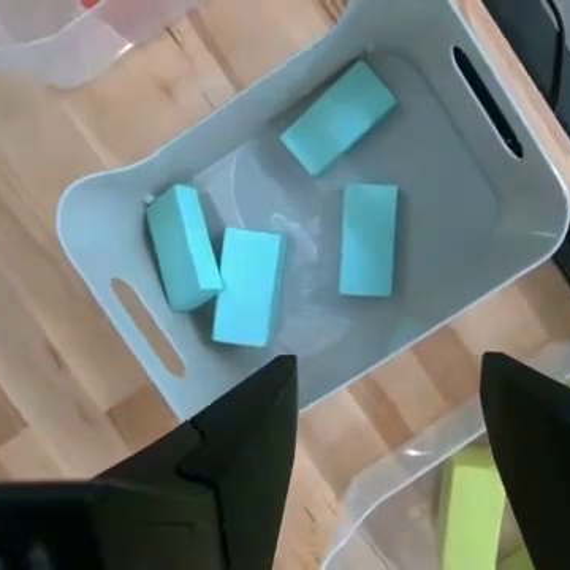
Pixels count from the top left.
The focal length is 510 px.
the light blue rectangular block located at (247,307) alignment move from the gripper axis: 6.3 centimetres to the left; 5.0 centimetres down
